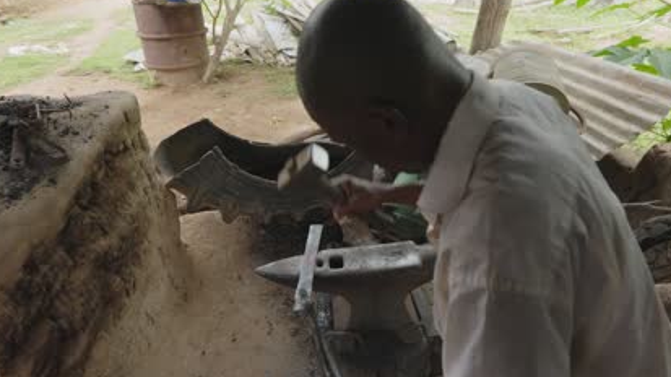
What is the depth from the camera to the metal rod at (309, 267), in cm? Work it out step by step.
Edge pixels: (315, 224), (300, 312)
True size parallel to the image plane ~ 34.8 cm
Size in pixels = sqrt((315 - 300)**2 + (312 - 224)**2) = 89 px
Focal length ~ 450 px
Distance = focal length * true size / size in pixels = 450 * 34.8 / 89 = 176.0 cm
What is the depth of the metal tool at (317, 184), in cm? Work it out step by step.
Edge pixels: (310, 144), (365, 244)
True size parallel to the image plane ~ 21.9 cm
Size in pixels = sqrt((365 - 310)**2 + (244 - 144)**2) = 114 px
Distance = focal length * true size / size in pixels = 450 * 21.9 / 114 = 86.4 cm
